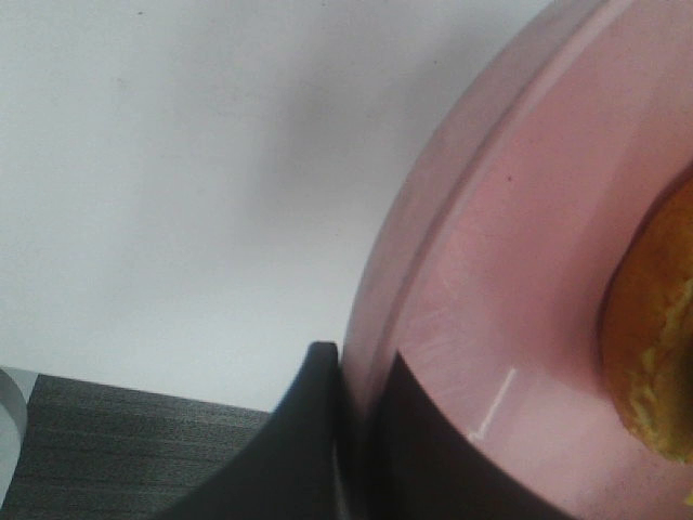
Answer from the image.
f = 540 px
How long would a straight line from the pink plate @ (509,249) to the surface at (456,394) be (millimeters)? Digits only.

36

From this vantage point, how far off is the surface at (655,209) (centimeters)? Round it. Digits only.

13

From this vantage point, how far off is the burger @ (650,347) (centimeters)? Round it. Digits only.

13

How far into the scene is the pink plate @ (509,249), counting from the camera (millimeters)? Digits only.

119

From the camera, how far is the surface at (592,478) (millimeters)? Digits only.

147

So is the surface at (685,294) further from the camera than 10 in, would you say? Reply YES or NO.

NO

